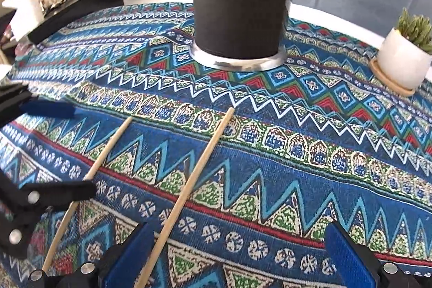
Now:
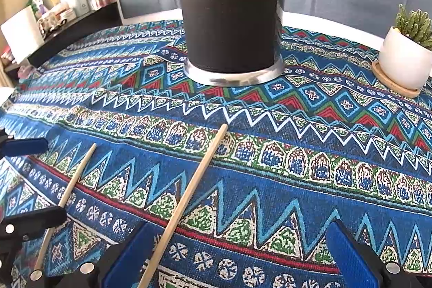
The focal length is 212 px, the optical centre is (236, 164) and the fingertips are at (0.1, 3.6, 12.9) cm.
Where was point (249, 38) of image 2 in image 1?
[257, 26]
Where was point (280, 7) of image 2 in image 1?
[289, 0]
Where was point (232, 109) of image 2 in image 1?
[238, 94]
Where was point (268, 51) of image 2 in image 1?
[274, 41]
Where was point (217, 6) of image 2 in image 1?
out of view
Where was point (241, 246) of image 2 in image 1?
[247, 220]
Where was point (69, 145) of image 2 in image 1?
[73, 120]
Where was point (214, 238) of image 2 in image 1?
[221, 212]
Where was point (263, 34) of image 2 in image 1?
[271, 24]
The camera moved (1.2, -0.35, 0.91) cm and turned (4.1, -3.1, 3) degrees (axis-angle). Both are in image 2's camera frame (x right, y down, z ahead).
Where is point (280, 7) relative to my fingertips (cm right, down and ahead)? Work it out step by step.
Match in image 1: (289, 0)
Lens distortion: too large to triangulate
Depth ≈ 16.0 cm
Right of the camera ≈ 4.3 cm
Down from the camera ≈ -15.1 cm
Offset = (right, down, depth) - fingertips = (4.3, -15.1, 16.0) - (0.1, 3.6, 12.9) = (4.2, -18.7, 3.1) cm
Is that point where the fingertips would close? no
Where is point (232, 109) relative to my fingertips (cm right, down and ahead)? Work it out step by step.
Match in image 1: (238, 94)
Lens distortion: small
Without the rotation = (238, 94) rotated by (-4.1, 3.1, -3) degrees = (246, 110)
Disparity in x = 246 - 232 = 14 px
Pixels from centre = 246 - 236 = 10 px
Depth = (focal length * move right - pixels from centre * move ahead) / disparity = (212 * 1.2 - 10 * 0.91) / 14 = (254.4 - 9.1) / 14 = 245.3 / 14 = 17.5 cm
Right of the camera ≈ -0.3 cm
Down from the camera ≈ -4.7 cm
Offset = (right, down, depth) - fingertips = (-0.3, -4.7, 17.5) - (0.1, 3.6, 12.9) = (-0.4, -8.3, 4.6) cm
Is that point where the fingertips would close? no
